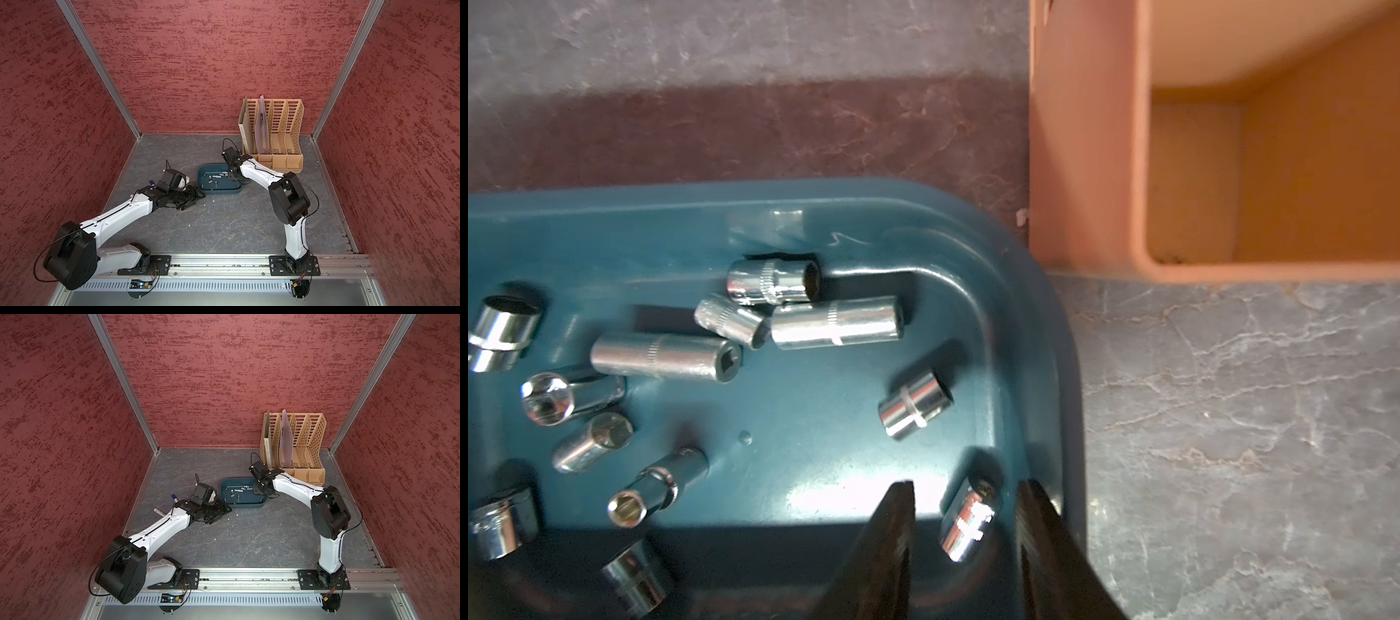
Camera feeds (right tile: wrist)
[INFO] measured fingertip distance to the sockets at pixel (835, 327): 7.3 centimeters
